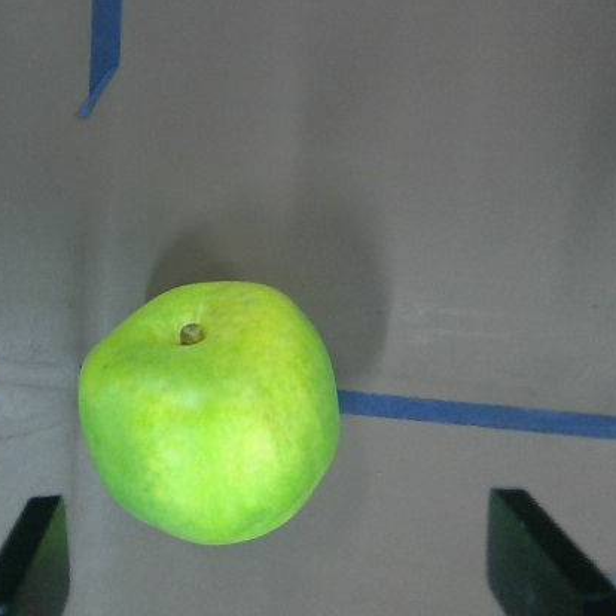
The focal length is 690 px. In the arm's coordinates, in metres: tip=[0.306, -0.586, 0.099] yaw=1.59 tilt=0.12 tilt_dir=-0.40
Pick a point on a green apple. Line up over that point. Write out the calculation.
Green apple: pixel (210, 421)
Where the gripper would land: (269, 421)
Gap right in the image ~ -0.018 m
Gap up in the image ~ 0.001 m
Image right, in the arm's axes = (cos(yaw), sin(yaw)) = (cos(1.59), sin(1.59)) = (-0.019, 1.000)
Image up, in the arm's axes = (-sin(yaw), cos(yaw)) = (-1.000, -0.019)
Move = gap right * image right + gap up * image up = -0.018 * (-0.019, 1.000) + 0.001 * (-1.000, -0.019) = (-0.001, -0.018) m
Target = tip + move = (0.306, -0.586) + (-0.001, -0.018) = (0.305, -0.604) m
Distance to move = sqrt((-0.001)**2 + (-0.018)**2) = 0.018 m
Lined up to begin with (within 0.02 m)? 0.018 < 0.02, so yes
